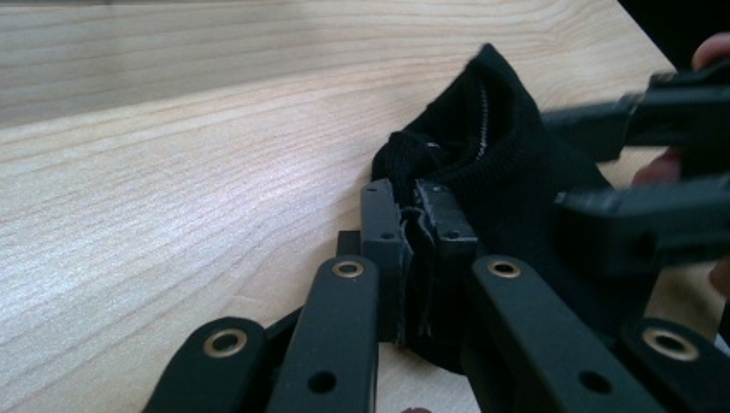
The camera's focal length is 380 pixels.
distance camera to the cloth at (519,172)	4.2 in
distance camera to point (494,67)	4.0 in
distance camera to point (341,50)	5.9 in
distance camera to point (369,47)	6.2 in
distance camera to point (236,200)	4.0 in
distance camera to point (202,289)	3.5 in
